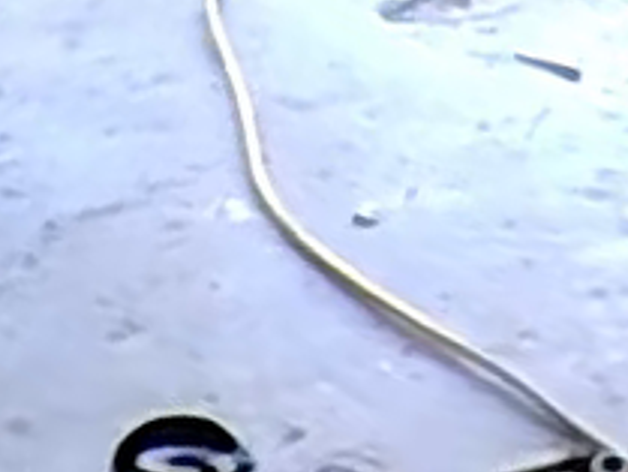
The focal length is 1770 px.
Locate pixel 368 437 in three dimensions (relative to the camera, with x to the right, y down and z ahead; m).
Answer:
(0.030, 0.110, 0.963)

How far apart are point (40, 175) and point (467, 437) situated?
37.6 centimetres

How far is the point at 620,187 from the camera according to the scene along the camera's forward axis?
1150mm

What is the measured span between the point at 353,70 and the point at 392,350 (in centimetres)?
30.7

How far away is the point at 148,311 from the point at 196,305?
2.9 cm

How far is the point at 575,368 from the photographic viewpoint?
1016mm

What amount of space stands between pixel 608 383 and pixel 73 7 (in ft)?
1.850

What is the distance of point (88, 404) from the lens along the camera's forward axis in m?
1.004

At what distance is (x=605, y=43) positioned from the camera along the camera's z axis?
4.236 ft

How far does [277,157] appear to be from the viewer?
1.190 metres

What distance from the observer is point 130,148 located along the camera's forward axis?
120.2 cm

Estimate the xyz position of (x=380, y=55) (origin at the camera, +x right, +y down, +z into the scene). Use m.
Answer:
(0.049, -0.132, 1.294)

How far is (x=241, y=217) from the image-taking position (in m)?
1.131

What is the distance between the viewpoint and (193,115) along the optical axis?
48.27 inches

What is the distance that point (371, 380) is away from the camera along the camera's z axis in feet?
3.289

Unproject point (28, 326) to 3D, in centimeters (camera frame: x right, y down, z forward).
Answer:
(-16.9, 5.4, 105.9)
